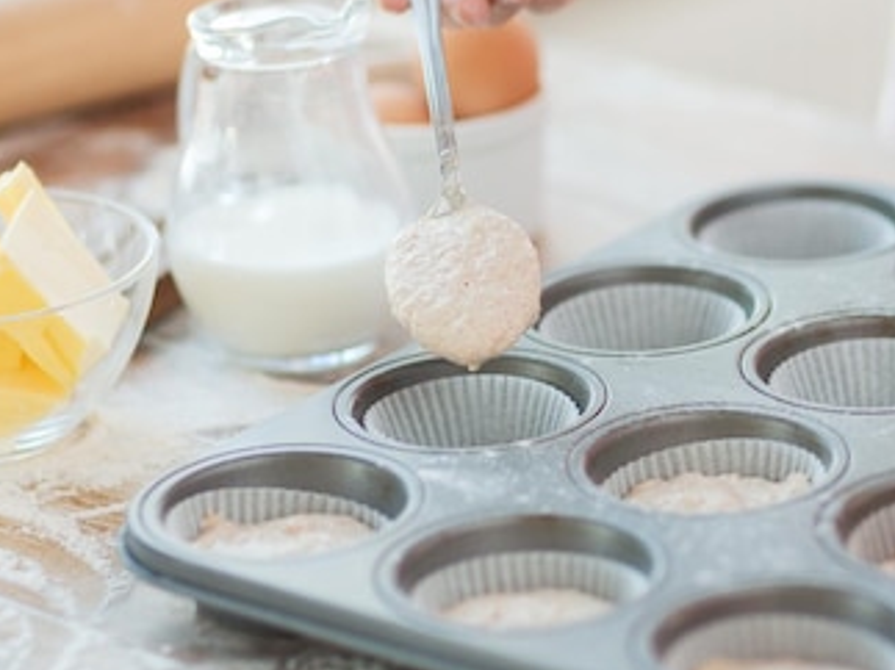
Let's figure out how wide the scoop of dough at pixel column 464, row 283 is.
4.4 cm

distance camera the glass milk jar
117.8 cm

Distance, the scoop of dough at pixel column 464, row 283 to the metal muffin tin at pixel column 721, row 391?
8.1 cm

